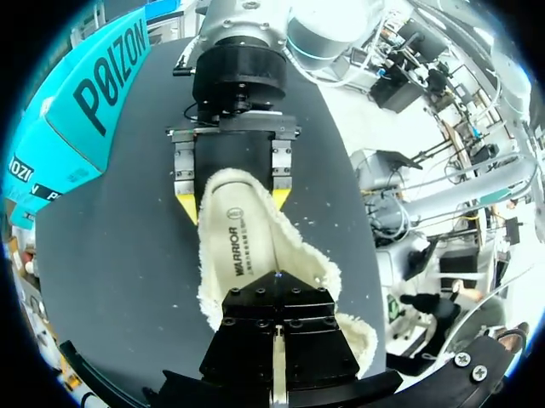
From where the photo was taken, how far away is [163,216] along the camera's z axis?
0.607ft

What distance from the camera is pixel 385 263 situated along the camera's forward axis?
787 mm

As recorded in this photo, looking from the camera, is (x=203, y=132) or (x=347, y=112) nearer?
(x=203, y=132)

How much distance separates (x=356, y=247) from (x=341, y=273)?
0.045 m

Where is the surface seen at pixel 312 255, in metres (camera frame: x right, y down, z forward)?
(0.025, 0.034, 0.128)

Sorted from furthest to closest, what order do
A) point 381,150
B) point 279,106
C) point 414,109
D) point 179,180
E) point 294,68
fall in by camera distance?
1. point 414,109
2. point 381,150
3. point 294,68
4. point 279,106
5. point 179,180

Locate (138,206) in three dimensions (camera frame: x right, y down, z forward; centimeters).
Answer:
(-17.5, -0.4, 17.7)

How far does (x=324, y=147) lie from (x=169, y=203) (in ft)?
0.789

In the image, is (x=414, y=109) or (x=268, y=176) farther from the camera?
(x=414, y=109)

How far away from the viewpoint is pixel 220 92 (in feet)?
0.320

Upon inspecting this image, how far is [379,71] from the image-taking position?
1327 millimetres

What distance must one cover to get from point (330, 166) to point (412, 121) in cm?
292.6

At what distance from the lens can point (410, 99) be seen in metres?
1.389

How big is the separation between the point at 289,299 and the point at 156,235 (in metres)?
0.180

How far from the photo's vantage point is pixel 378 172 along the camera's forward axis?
878mm

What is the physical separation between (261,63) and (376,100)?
2.214 m

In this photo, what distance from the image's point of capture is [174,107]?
0.714ft

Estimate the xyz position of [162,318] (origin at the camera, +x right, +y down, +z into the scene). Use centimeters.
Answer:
(-14.0, 13.3, 15.5)

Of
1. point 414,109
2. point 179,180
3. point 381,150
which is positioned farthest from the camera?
point 414,109

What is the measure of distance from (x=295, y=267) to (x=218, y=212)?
0.094 m

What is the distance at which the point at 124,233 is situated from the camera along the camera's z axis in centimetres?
16.4

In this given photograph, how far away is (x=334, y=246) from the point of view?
0.236 metres

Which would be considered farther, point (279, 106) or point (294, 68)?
point (294, 68)
